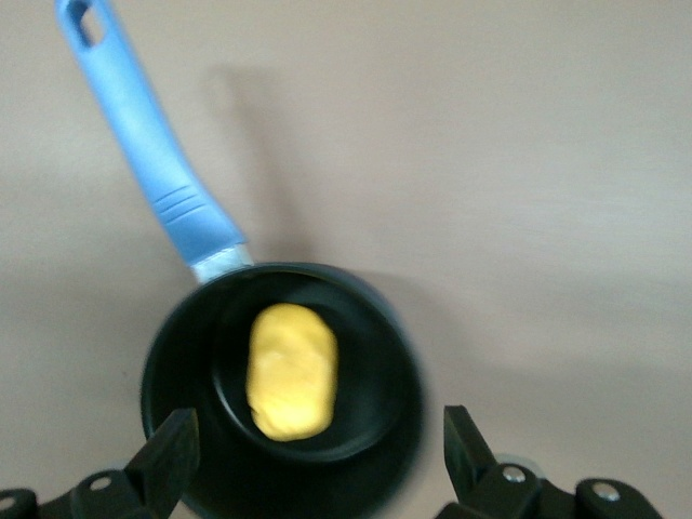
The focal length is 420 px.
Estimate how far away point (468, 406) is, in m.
0.312
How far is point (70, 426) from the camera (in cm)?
35.0
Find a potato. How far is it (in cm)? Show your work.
Location: (290, 371)
Edge pixels: (288, 442), (295, 303)
Size in the image = √((295 - 288)² + (442 - 303)²) = 139 px
Physical size ≈ 9.2 cm
Depth = focal length × physical size / size in the image = 420 × 9.2 / 139 = 27.8 cm
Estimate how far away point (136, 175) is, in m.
0.227
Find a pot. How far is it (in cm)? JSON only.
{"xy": [382, 431], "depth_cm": 30.1}
